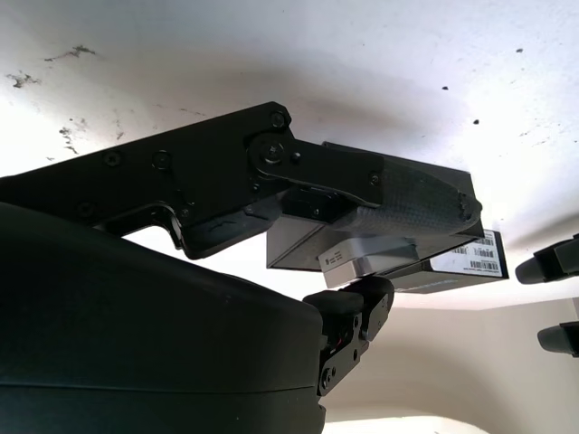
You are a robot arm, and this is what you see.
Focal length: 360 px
As far as I can tell, the spot at (73, 211) is 6.8 centimetres from the camera.
The direct distance between the spot at (502, 378) and the spot at (327, 51) works out to 103.5 centimetres.
From the lens, the spot at (214, 78) is about 12.2 centimetres away.
